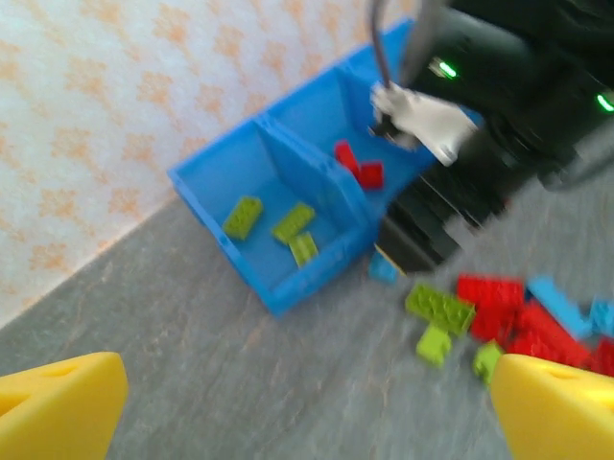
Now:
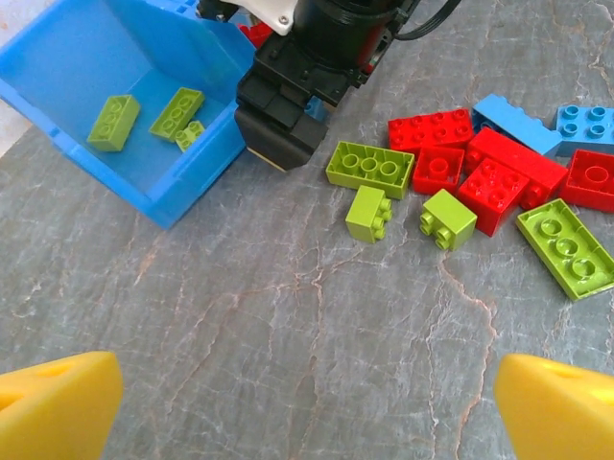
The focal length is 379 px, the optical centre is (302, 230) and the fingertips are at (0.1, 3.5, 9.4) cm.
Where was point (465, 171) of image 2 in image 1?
[513, 328]
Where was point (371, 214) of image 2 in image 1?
[436, 349]
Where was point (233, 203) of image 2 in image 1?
[327, 307]
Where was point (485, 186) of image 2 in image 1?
[526, 350]
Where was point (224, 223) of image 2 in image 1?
[317, 321]
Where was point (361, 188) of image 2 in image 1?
[430, 323]
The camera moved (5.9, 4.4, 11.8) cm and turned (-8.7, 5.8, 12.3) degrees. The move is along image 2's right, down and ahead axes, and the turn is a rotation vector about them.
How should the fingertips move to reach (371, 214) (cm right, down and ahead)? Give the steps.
In image 1: (436, 349)
Lens distortion: small
With the camera's turn undone = (436, 349) rotated by (8.7, -5.8, -12.3) degrees = (406, 261)
Shift in y = 261 - 214 = 47 px
Pixels from centre = 261 - 230 = 31 px
Depth = (focal length * move down - pixels from centre * move ahead) / shift = (379 * 4.4 - 31 * 11.8) / 47 = (1667.6 - 365.8) / 47 = 1301.8 / 47 = 27.7 cm
Right of the camera = (x - centre x) * depth / focal length = (371 - 302) * 27.7 / 379 = 5.0 cm
Down from the camera = (y - centre y) * depth / focal length = (214 - 230) * 27.7 / 379 = -1.2 cm
From the fingertips = (right, down, depth) - fingertips = (5.0, -1.2, 27.7) - (0.1, 3.5, 9.4) = (4.9, -4.7, 18.3) cm
If I closed now, would that point be between the fingertips? no
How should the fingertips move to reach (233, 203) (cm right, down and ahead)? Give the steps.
In image 1: (327, 307)
Lens distortion: small
With the camera's turn undone = (327, 307) rotated by (8.7, -5.8, -12.3) degrees = (298, 246)
Shift in x = 298 - 233 = 65 px
Pixels from centre = 298 - 302 = -4 px
Depth = (focal length * move right - pixels from centre * move ahead) / shift = (379 * 5.9 - (-4) * 11.8) / 65 = (2236.1 - (-47.2)) / 65 = 2283.3 / 65 = 35.1 cm
Right of the camera = (x - centre x) * depth / focal length = (233 - 302) * 35.1 / 379 = -6.4 cm
Down from the camera = (y - centre y) * depth / focal length = (203 - 230) * 35.1 / 379 = -2.5 cm
From the fingertips = (right, down, depth) - fingertips = (-6.4, -2.5, 35.1) - (0.1, 3.5, 9.4) = (-6.5, -6.0, 25.7) cm
If I closed now, would that point be between the fingertips? no
